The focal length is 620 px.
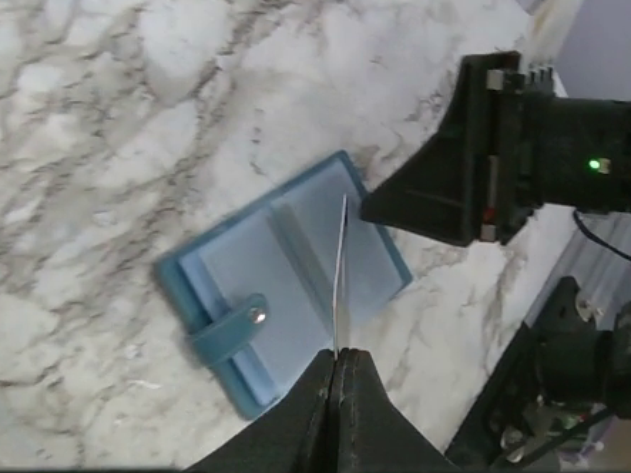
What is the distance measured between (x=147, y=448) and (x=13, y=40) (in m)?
0.206

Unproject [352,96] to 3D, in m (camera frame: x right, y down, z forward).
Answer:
(0.027, -0.099, 0.446)

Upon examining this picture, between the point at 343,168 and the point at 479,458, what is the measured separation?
252 mm

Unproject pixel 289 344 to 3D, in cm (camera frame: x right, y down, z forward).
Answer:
(-1.5, 6.4, 36.3)

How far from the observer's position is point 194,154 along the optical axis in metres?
0.358

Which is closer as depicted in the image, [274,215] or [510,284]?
[274,215]

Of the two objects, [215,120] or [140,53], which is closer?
[140,53]

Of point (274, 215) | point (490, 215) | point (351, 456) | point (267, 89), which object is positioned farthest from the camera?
point (267, 89)

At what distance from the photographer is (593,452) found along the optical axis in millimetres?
566

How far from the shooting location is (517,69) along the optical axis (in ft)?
0.999

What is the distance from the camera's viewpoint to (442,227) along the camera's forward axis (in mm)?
355

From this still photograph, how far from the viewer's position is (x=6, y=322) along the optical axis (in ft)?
0.930

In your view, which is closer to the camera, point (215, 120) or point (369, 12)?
point (215, 120)

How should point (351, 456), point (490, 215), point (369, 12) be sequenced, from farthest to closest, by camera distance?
point (369, 12)
point (490, 215)
point (351, 456)

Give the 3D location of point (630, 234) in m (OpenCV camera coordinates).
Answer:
(0.358, -0.003, 0.674)

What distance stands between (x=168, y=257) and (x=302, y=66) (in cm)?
16.5

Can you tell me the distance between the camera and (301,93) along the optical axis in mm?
416

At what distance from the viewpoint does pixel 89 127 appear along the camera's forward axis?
12.76 inches

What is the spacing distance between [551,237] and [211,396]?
15.45 inches

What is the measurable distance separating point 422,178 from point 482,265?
0.186 m

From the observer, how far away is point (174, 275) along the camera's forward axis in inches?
13.03

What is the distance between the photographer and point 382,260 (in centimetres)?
42.9

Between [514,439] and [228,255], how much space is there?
0.295 metres
